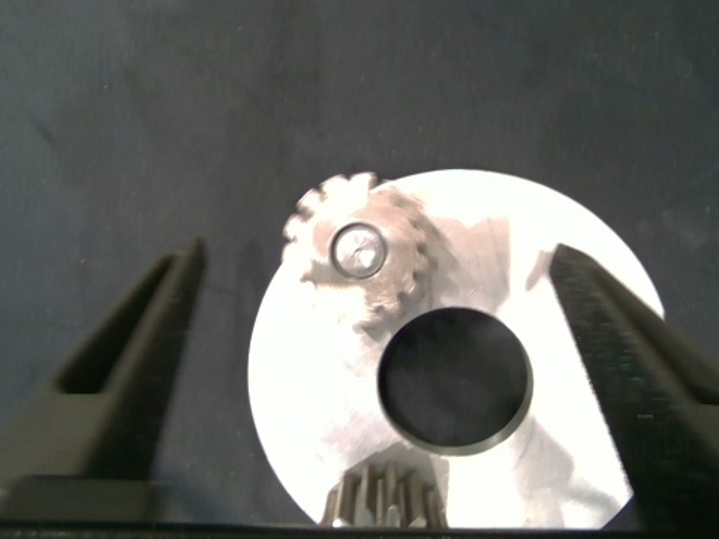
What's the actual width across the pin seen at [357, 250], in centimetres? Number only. 1.6
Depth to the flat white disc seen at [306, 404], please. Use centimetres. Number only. 16.4
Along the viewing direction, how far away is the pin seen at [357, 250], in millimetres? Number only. 141
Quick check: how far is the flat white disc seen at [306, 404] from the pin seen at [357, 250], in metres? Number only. 0.058
